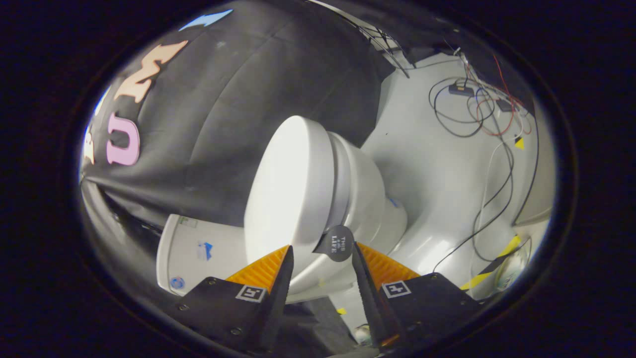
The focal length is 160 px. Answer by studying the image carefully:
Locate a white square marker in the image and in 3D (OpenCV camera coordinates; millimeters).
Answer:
(251, 293), at (-37, 65, 61)

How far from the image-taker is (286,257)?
120 mm

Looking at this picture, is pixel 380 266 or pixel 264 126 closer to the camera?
pixel 380 266

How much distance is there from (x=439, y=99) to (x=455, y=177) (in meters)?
0.361

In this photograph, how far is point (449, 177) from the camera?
1.149ft

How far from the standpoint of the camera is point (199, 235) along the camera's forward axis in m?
0.380

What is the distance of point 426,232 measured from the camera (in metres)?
0.360

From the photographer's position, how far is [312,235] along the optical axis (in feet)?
0.543

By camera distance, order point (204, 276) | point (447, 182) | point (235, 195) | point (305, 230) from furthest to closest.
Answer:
point (235, 195) > point (447, 182) > point (204, 276) > point (305, 230)

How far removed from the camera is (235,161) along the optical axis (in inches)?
23.43

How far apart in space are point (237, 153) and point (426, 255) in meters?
0.750

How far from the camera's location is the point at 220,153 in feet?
1.800

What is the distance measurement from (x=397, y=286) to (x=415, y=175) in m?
0.481

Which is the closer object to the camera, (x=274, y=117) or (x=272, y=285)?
(x=272, y=285)

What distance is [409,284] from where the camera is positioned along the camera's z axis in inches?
2.55

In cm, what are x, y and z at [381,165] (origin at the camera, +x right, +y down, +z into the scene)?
(23.0, -8.9, 59.9)

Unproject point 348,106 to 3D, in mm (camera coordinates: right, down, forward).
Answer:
(107, -380, 602)

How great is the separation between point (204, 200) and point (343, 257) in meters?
0.786
